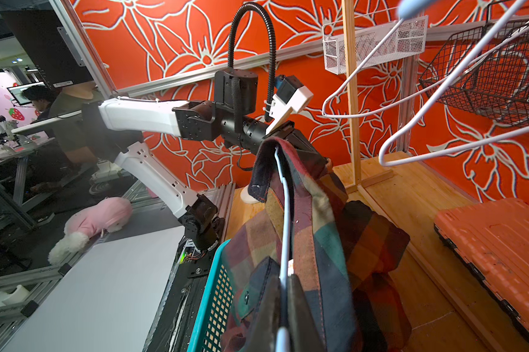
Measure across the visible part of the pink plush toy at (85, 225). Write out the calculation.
Actual size ≈ 10.0 cm
Edge pixels: (78, 212), (92, 237)
Apparent size = √((92 - 78)² + (237 - 212)²) = 29 px
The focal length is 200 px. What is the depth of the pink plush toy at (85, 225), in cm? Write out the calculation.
Distance = focal length × actual size / apparent size = 200 × 10.0 / 29 = 69.0 cm
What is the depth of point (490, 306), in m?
0.36
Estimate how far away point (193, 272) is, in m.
0.54
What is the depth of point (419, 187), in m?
0.64
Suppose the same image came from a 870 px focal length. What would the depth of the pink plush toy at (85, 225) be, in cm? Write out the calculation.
Distance = focal length × actual size / apparent size = 870 × 10.0 / 29 = 300.0 cm
